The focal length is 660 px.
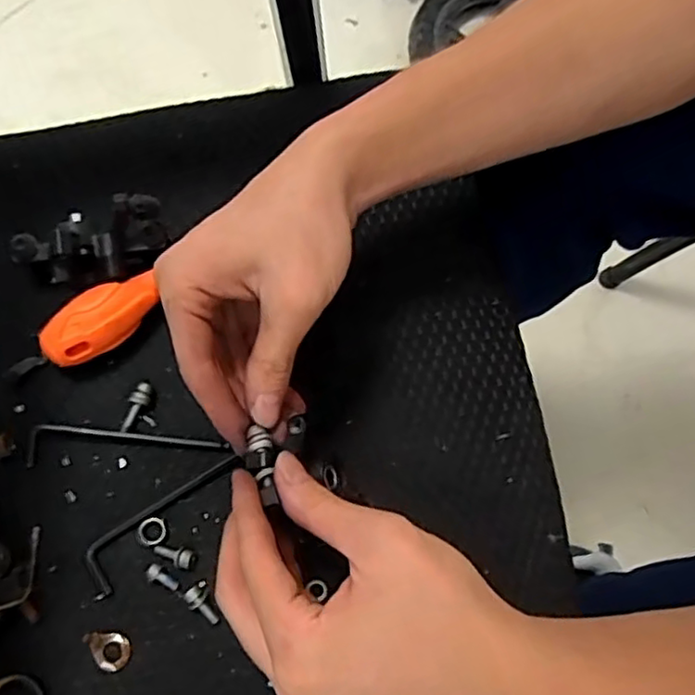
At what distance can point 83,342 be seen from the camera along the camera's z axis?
1.130 ft

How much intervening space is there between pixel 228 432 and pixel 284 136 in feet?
0.691

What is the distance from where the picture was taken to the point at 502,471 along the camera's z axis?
35.6 centimetres

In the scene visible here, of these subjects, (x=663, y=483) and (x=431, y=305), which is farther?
(x=663, y=483)

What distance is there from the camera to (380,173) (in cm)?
30.3

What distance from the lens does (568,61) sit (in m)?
0.308

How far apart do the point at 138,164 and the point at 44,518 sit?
0.217 meters

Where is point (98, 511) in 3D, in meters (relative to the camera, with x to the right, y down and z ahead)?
(-0.135, 0.090, 0.341)

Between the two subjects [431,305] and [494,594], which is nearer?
[494,594]

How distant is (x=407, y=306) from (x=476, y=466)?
98 millimetres

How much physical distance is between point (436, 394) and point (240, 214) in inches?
5.97

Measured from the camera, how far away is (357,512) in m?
0.256

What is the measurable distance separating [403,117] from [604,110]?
98 mm

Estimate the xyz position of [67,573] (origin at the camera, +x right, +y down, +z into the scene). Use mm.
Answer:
(-148, 119, 327)

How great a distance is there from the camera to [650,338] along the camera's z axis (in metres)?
0.915

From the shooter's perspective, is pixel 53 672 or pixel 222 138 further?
pixel 222 138

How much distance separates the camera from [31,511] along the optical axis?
0.338 m

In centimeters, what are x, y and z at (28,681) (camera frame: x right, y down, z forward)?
(-15.9, 16.6, 30.2)

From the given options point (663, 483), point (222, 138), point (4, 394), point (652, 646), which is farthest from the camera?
point (663, 483)

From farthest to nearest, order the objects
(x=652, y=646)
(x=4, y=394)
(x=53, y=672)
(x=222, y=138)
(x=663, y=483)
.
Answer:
1. (x=663, y=483)
2. (x=222, y=138)
3. (x=4, y=394)
4. (x=53, y=672)
5. (x=652, y=646)

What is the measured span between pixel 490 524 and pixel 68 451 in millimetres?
233

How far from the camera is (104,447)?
1.155 feet

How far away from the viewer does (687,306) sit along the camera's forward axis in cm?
93.2
